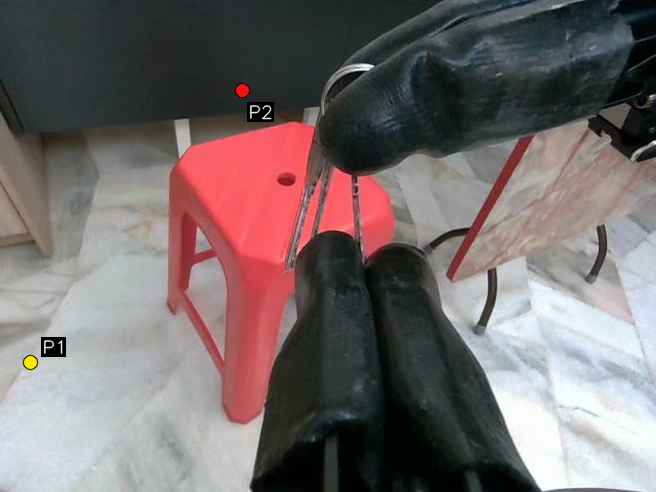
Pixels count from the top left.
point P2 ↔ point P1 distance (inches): 27.7
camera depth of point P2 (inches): 38.1
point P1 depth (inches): 30.6
